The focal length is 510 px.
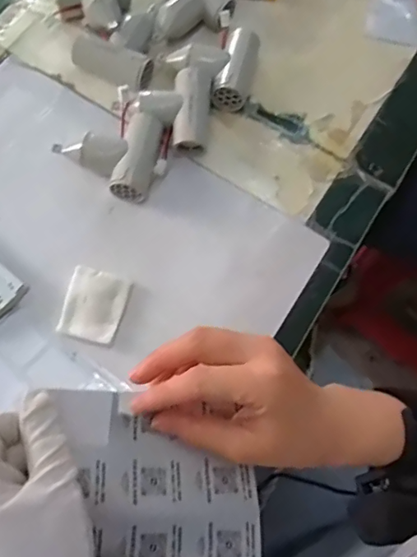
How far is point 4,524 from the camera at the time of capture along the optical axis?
0.23 m

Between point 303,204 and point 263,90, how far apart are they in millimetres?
131

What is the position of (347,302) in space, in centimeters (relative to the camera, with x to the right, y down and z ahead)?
(28.4, 4.9, 106.2)

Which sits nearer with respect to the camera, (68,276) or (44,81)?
(68,276)

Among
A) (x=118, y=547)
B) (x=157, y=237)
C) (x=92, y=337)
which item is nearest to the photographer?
(x=118, y=547)

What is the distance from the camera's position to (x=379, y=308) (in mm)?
1058

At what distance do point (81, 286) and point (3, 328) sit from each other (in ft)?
0.24

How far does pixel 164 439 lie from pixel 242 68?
36.5cm

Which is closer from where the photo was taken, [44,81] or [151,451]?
[151,451]

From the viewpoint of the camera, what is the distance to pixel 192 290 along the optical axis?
1.458 ft

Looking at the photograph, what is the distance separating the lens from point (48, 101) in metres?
0.49

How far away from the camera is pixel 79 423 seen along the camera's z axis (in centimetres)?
28.1

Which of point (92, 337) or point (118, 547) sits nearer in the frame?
point (118, 547)

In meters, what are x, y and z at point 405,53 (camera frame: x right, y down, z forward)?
(0.203, -0.233, 0.538)

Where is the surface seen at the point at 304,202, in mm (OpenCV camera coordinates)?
(89, -70, 477)

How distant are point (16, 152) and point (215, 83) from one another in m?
0.20

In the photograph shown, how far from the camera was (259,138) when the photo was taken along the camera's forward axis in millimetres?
497

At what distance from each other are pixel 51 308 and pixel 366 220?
29.5cm

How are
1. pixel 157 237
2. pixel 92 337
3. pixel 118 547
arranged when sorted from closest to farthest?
pixel 118 547
pixel 92 337
pixel 157 237

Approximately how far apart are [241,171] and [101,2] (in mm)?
219

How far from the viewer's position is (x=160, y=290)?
442mm

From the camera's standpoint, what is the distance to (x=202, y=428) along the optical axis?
29.2 cm

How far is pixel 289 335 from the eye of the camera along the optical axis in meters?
0.43
